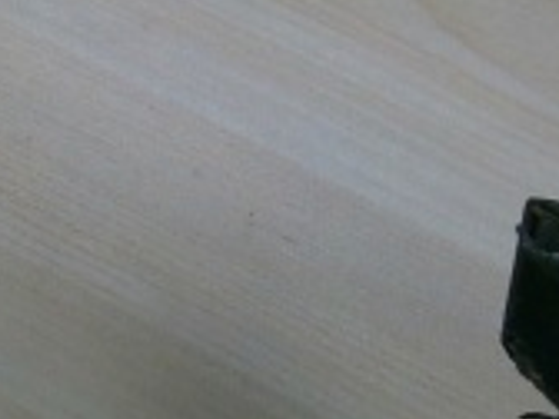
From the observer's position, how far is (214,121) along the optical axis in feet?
0.587

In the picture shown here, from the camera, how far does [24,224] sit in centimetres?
16.3

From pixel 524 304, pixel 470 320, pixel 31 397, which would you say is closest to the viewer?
pixel 524 304

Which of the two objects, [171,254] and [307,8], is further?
[307,8]

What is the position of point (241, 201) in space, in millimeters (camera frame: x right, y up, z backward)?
(-10, 2, -174)

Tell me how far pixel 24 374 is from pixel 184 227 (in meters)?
0.049

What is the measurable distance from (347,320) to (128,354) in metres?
0.050

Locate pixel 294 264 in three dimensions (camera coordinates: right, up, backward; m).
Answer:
(0.003, -0.013, -0.172)

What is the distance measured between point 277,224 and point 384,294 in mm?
28

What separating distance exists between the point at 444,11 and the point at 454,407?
99 mm

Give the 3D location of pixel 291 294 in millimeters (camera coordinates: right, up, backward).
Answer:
(2, -19, -170)

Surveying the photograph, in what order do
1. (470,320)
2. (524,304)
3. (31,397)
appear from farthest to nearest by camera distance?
(470,320) > (31,397) > (524,304)

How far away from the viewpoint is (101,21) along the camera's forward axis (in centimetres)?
18.2

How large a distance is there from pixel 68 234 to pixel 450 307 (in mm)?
89

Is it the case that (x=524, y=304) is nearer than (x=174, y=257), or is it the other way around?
(x=524, y=304)

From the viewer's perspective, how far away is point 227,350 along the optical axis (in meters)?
0.163

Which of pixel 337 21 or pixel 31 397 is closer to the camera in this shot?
pixel 31 397

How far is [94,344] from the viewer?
158 millimetres

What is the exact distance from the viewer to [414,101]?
19.0 centimetres

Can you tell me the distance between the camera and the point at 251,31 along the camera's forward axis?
188 mm

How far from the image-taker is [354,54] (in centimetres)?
19.1

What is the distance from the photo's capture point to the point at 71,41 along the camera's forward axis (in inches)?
7.04
